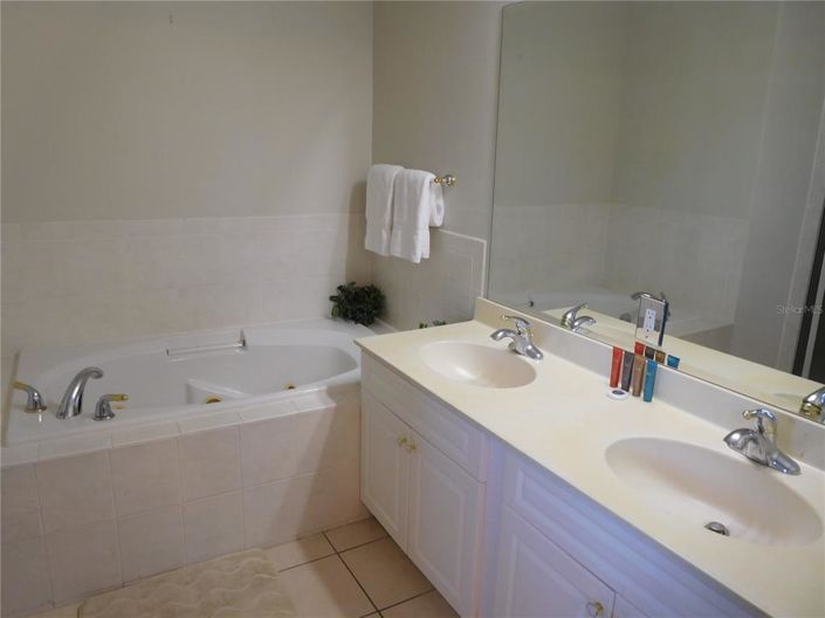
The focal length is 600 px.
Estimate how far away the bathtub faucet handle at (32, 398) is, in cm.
210.6
